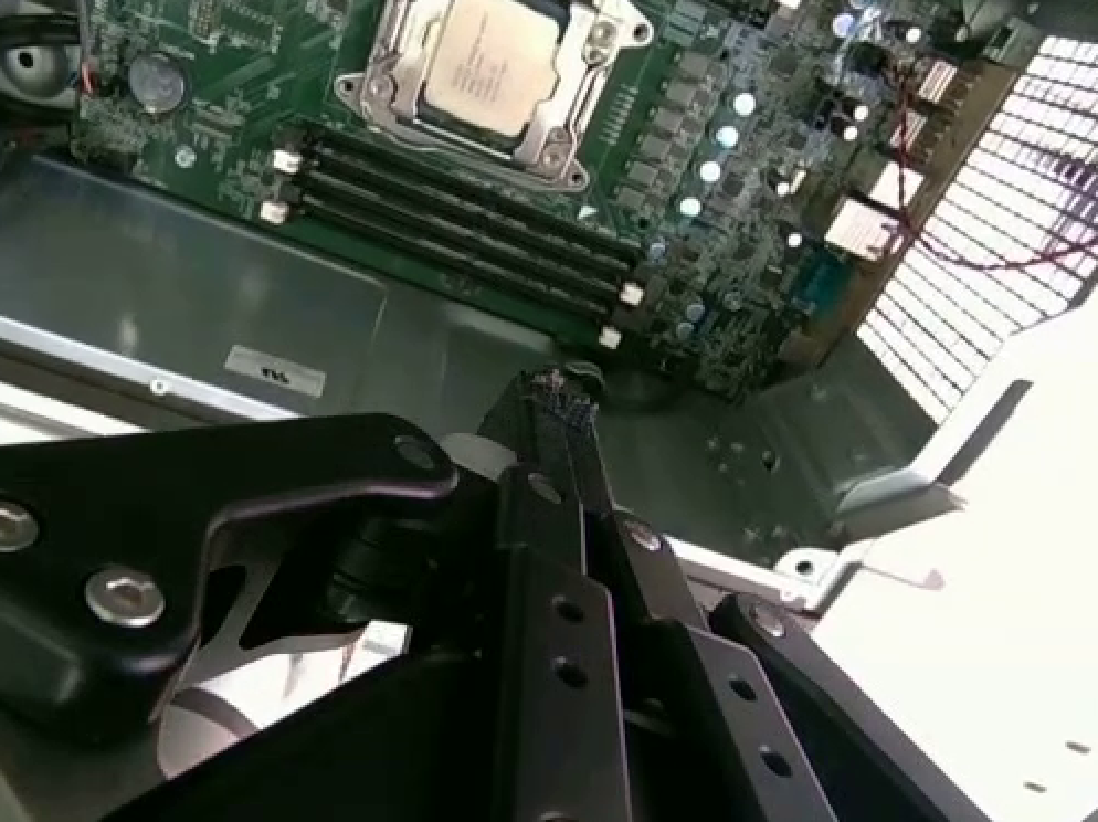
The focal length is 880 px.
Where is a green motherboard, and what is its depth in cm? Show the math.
Position in the image: (639, 155)
Endpoints: (133, 177), (917, 177)
Size in pixels = 917 - 133 = 784 px
Actual size ≈ 29.7 cm
Distance = focal length * actual size / size in pixels = 880 * 29.7 / 784 = 33.3 cm
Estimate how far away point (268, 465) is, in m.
0.099
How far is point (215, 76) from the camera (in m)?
0.325
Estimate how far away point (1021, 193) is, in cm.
26.6
